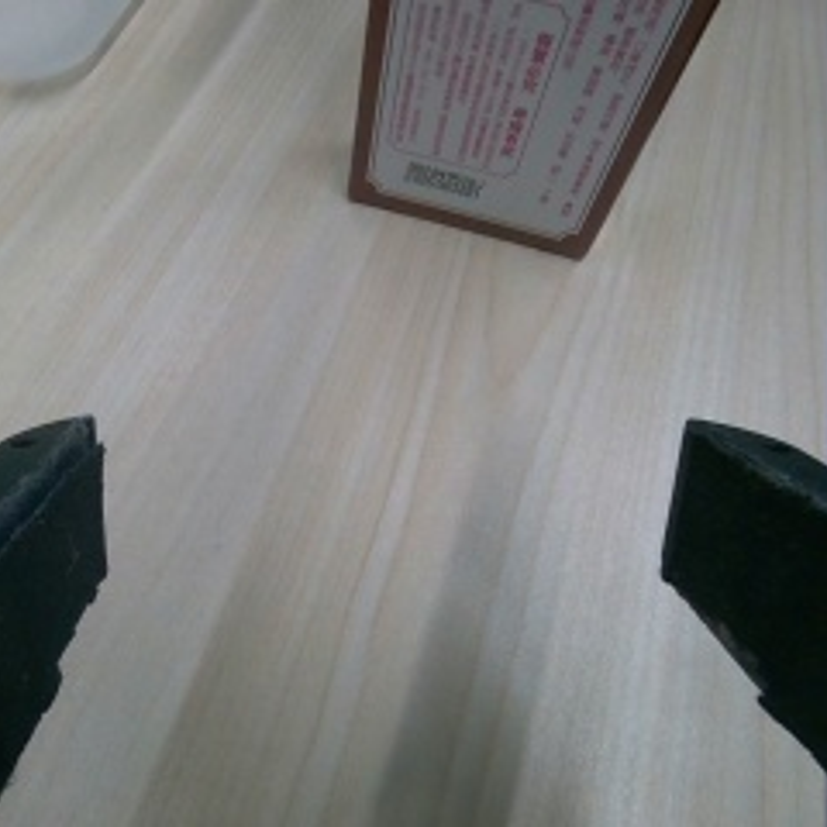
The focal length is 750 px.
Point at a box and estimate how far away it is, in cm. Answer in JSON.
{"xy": [515, 87], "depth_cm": 14.9}
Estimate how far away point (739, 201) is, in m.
0.191
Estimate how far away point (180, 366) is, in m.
0.160
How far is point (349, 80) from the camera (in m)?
0.207
